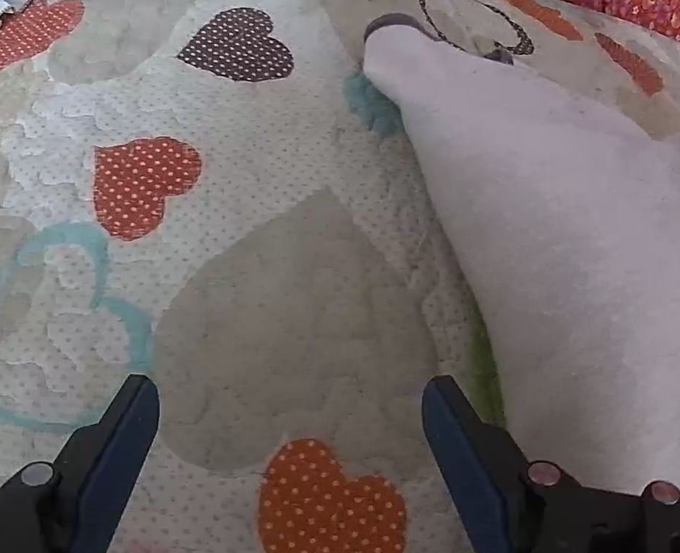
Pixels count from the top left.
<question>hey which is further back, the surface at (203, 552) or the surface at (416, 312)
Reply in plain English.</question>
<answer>Of the surface at (203, 552) and the surface at (416, 312), the more distant from the viewpoint is the surface at (416, 312).</answer>
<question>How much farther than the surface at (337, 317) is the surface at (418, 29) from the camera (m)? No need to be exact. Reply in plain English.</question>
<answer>Relative to the camera, the surface at (418, 29) is deeper than the surface at (337, 317) by 0.07 m.</answer>
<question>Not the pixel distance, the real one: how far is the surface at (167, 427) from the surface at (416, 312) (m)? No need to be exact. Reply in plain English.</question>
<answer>Measured in 3D, the distance from the surface at (167, 427) to the surface at (416, 312) is 0.11 m.</answer>
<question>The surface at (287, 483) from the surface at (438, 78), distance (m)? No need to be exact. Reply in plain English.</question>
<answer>The surface at (287, 483) and the surface at (438, 78) are 0.20 m apart.</answer>
